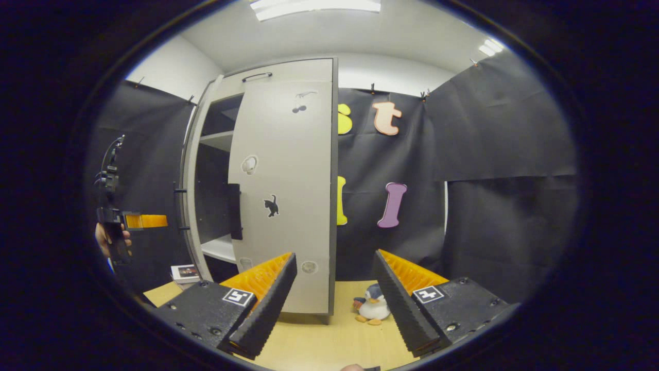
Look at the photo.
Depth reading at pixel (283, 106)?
403 mm.

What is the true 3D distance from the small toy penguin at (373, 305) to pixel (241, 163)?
763 mm.

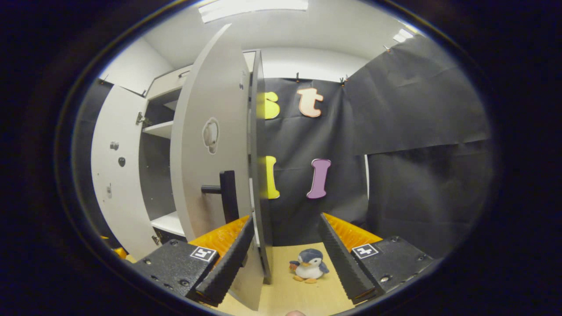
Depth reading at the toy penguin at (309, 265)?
442 mm.

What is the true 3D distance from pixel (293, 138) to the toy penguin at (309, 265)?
856 mm.

